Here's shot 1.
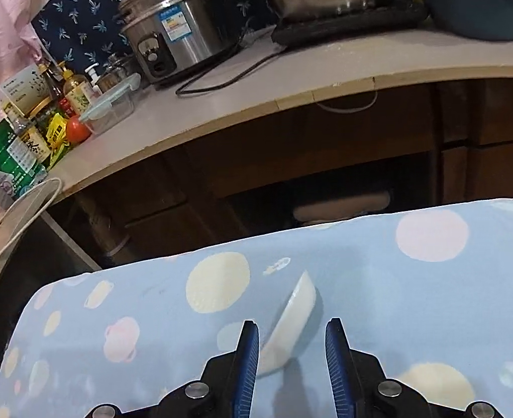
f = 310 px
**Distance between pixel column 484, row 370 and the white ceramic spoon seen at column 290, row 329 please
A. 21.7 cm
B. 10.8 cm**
B

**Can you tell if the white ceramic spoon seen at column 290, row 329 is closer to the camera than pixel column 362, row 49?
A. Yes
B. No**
A

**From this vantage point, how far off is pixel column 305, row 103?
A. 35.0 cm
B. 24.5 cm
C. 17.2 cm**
A

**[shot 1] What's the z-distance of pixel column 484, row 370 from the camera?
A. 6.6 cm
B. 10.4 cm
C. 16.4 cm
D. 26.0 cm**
B

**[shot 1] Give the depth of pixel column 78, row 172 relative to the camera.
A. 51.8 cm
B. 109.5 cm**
A

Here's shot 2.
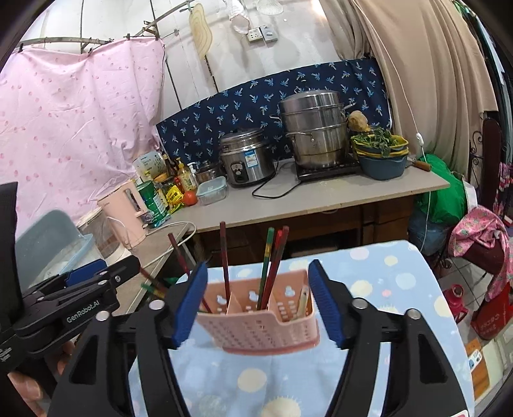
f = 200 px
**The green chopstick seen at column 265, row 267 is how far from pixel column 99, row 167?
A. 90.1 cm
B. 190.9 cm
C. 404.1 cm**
A

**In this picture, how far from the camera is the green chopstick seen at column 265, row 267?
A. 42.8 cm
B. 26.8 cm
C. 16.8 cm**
B

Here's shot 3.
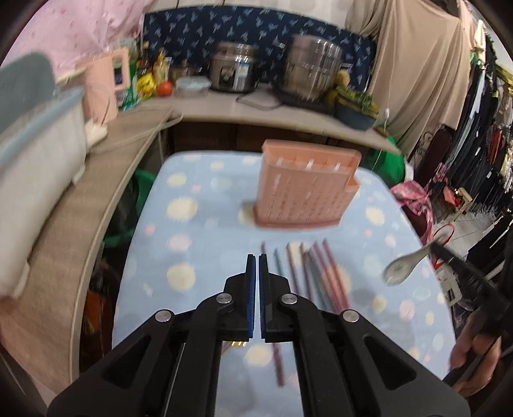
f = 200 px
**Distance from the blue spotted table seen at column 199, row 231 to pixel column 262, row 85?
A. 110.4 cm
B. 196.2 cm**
A

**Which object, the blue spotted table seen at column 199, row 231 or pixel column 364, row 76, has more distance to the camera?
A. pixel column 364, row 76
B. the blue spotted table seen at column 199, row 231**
A

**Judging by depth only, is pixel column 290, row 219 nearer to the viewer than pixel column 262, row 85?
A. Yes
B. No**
A

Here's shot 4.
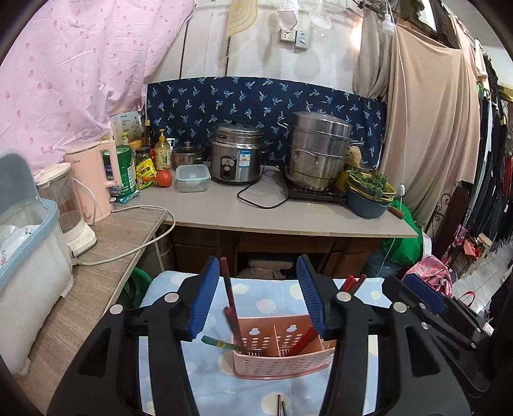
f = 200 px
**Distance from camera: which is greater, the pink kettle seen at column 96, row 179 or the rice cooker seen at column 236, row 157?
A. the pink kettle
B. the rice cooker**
B

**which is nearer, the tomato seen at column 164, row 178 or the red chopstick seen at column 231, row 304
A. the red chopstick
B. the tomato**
A

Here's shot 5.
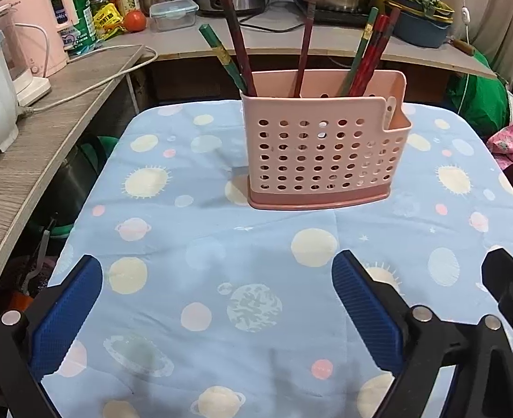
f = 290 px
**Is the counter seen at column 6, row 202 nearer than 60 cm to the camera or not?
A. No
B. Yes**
B

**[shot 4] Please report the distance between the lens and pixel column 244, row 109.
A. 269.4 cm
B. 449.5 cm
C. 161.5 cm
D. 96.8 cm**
D

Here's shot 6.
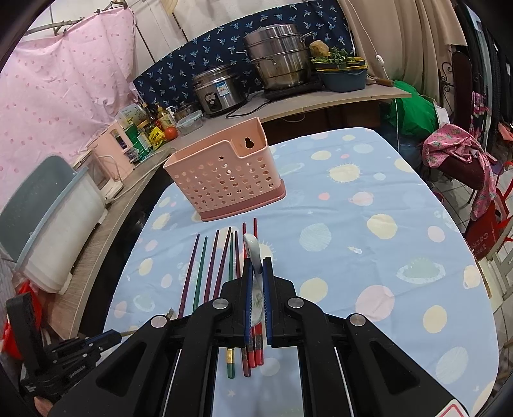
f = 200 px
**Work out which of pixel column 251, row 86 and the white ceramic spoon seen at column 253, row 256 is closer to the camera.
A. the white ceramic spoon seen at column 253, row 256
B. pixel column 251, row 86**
A

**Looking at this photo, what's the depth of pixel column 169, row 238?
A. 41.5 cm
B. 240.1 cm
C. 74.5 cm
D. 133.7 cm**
A

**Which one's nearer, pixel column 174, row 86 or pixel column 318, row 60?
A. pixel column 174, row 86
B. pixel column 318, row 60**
B

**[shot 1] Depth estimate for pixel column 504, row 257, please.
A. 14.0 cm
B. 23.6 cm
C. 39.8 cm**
A

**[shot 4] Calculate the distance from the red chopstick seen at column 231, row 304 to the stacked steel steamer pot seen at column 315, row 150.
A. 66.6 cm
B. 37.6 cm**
A

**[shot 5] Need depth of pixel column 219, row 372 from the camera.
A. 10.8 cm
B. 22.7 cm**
B

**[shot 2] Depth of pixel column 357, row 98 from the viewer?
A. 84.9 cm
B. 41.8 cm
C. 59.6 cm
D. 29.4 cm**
A

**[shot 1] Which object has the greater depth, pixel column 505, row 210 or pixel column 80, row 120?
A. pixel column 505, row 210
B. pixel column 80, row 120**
B

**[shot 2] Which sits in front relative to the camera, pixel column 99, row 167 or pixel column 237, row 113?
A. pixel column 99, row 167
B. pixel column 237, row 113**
A

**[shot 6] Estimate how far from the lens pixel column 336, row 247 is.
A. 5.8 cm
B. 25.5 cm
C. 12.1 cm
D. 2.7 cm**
B

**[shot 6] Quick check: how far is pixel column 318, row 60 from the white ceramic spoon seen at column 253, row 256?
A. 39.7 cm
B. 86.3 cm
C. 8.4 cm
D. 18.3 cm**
B

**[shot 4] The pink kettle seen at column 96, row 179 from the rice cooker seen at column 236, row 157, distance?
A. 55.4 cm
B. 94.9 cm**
A

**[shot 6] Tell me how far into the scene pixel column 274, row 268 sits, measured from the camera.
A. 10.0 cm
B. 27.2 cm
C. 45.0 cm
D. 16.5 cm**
B

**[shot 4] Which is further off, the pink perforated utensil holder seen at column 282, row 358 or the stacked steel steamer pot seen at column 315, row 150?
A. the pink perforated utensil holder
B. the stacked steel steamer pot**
B

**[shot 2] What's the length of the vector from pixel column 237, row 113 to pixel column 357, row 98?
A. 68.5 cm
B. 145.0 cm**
A

